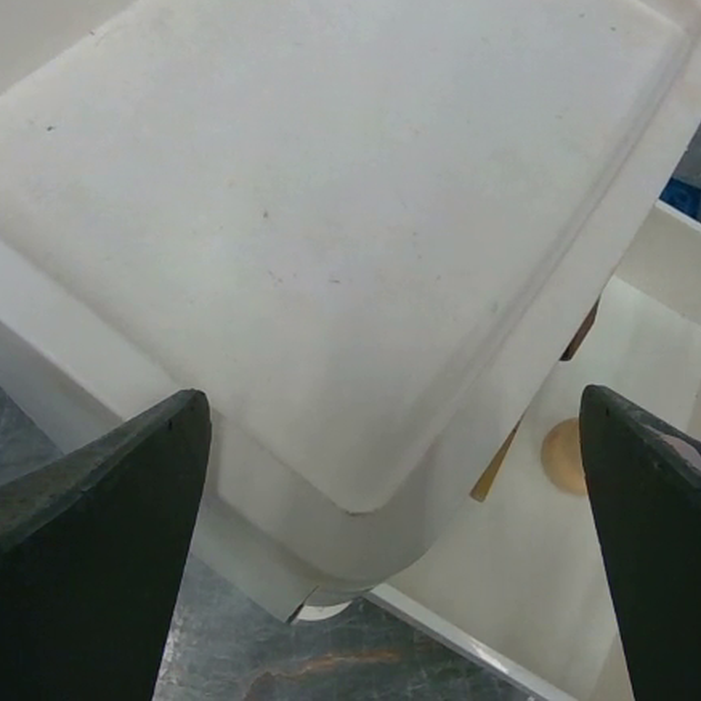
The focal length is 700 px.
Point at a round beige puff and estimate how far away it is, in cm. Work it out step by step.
Pixel: (562, 461)
Edge pixels: (558, 424), (566, 491)
Size in pixels = √((566 − 558)² + (491 − 424)²) = 67 px
True size ≈ 3.3 cm
Distance = focal length × true size / size in pixels = 700 × 3.3 / 67 = 34.5 cm
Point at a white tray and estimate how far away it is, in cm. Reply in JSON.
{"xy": [693, 347], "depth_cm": 40.5}
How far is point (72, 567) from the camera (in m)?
0.086
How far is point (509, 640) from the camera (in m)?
0.320
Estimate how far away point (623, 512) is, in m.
0.120
